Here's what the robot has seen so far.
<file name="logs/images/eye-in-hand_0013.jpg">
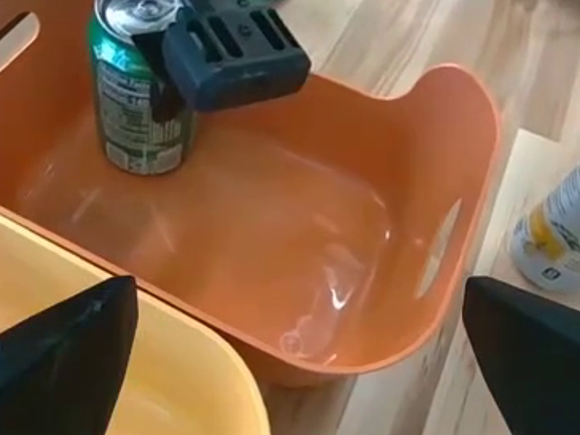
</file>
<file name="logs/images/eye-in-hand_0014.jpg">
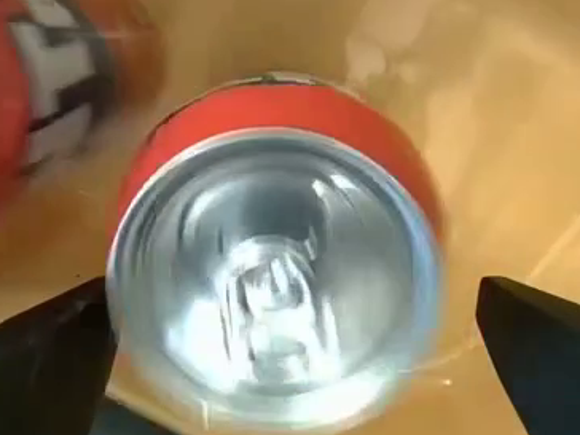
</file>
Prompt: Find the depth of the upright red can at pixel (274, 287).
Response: 8.2 cm.

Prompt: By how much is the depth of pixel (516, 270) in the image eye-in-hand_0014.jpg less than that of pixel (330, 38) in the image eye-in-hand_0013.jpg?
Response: 22.9 cm.

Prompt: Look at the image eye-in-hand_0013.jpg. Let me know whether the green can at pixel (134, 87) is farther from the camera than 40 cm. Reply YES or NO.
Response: NO.

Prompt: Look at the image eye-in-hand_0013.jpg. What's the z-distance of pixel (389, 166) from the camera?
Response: 33.8 cm.

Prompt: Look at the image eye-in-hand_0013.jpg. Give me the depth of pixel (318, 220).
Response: 35.4 cm.

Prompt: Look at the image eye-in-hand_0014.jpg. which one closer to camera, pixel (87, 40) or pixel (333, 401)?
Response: Pixel (333, 401).

